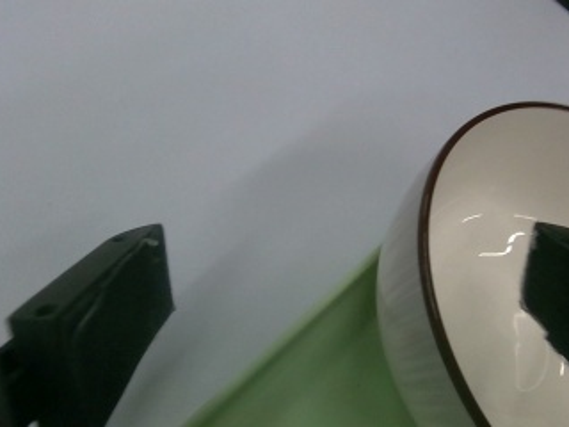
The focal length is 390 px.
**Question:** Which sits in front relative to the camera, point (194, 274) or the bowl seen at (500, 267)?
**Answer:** point (194, 274)

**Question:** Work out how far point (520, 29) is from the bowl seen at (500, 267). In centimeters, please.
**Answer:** roughly 19.3 cm

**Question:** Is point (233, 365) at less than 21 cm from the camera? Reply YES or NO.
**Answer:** YES

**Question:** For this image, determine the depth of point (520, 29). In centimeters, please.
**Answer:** roughly 25.3 cm

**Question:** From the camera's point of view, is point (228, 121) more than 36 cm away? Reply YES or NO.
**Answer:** NO

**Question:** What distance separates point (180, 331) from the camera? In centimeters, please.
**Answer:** roughly 12.3 cm

